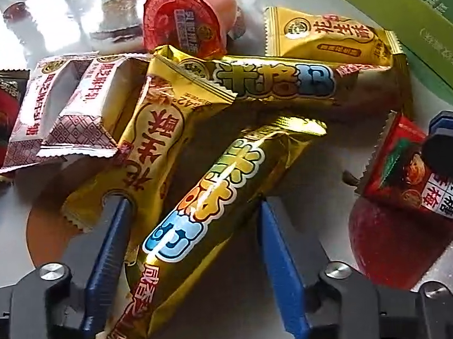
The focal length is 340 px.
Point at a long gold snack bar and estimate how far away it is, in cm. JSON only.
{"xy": [182, 246], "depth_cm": 10.3}
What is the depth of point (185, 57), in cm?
14.8
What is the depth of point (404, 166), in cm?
12.1
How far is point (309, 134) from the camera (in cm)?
12.7
